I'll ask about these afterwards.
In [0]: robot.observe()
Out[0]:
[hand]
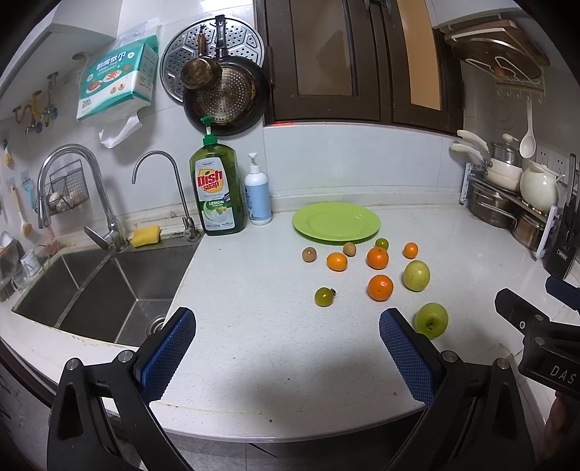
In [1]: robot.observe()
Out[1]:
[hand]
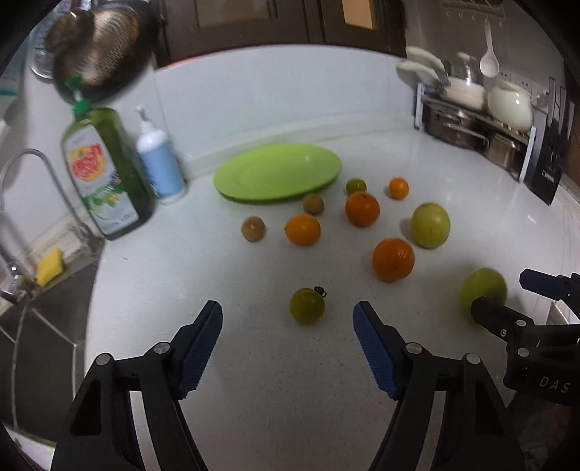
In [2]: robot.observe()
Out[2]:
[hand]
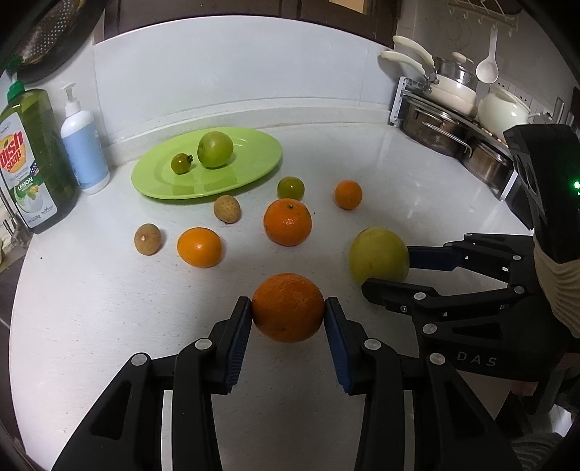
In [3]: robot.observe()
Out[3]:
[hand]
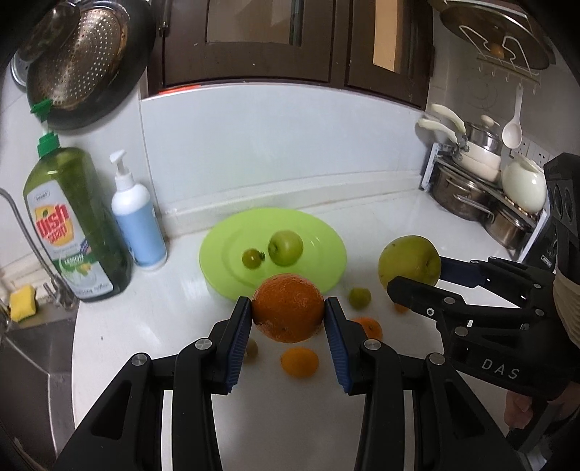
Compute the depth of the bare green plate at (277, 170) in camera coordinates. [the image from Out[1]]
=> 382mm
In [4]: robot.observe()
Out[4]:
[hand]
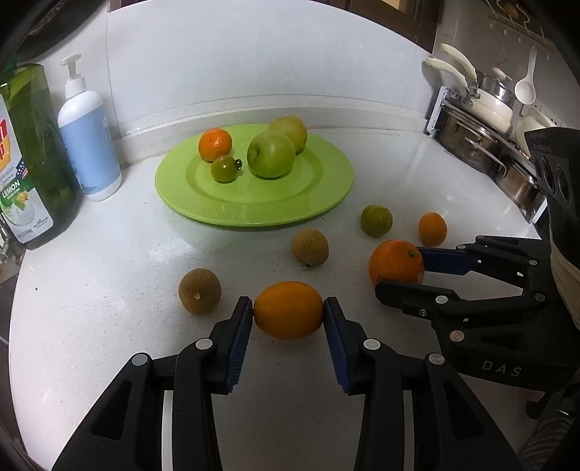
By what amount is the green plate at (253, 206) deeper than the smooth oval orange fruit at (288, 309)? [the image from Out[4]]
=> 83mm
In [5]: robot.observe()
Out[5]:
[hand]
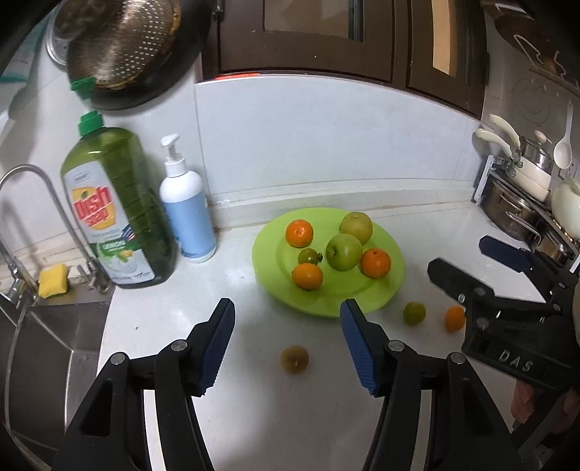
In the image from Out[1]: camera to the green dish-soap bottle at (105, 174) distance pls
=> 236mm
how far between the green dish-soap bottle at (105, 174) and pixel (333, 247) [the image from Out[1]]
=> 338mm
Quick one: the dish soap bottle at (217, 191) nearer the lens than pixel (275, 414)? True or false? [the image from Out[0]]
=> false
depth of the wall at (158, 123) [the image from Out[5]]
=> 247mm
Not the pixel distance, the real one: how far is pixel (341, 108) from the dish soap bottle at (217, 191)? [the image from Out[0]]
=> 446mm
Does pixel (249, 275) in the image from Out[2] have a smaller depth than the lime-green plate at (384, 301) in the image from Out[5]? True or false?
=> true
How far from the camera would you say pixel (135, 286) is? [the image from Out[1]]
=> 225mm
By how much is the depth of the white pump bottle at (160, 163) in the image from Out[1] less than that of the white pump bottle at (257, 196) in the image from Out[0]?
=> 234mm
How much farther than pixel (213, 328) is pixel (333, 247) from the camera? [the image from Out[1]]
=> 141mm
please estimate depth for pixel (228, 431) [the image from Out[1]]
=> 115mm
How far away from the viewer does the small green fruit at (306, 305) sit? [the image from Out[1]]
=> 166mm
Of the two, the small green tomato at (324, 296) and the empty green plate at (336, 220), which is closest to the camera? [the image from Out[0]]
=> the small green tomato
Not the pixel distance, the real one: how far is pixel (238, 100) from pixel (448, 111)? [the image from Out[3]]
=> 513mm
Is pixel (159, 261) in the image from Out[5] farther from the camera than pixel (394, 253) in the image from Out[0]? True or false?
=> false
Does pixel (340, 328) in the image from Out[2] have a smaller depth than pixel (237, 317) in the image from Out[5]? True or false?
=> true
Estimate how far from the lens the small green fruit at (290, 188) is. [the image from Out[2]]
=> 229mm
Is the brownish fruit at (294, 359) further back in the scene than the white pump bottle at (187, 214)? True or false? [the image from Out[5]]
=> false
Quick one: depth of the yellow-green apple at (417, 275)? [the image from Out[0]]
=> 313mm
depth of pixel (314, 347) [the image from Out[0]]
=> 264mm
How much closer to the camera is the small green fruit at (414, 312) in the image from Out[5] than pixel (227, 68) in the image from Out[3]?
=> 68mm
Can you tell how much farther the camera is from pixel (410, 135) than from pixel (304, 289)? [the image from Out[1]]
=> 355mm
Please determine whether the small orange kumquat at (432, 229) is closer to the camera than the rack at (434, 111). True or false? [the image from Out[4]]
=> true
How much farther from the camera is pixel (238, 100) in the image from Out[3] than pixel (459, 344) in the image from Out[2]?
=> 226mm
